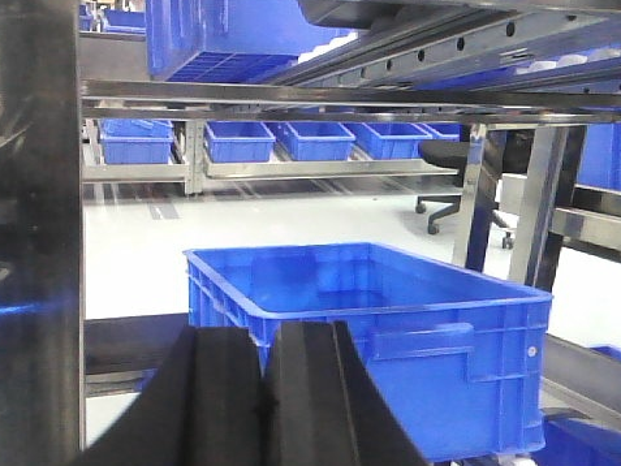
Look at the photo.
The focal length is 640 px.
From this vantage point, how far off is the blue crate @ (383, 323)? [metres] 0.611
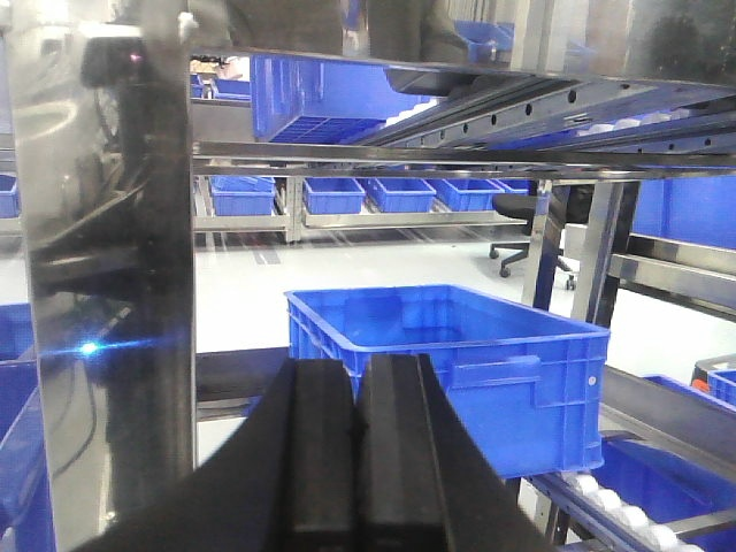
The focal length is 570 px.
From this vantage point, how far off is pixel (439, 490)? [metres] 0.078
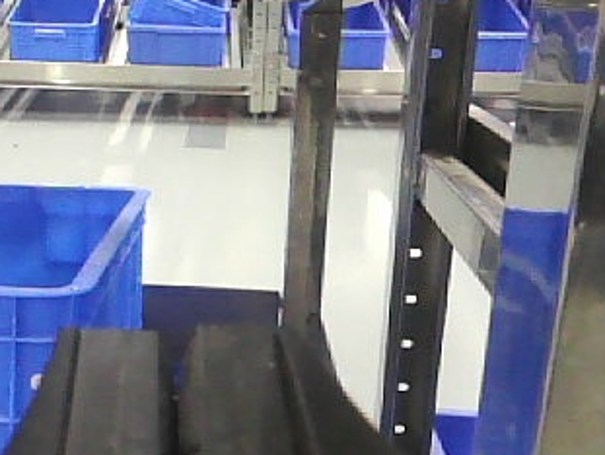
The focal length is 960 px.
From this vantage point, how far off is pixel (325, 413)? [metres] 0.099
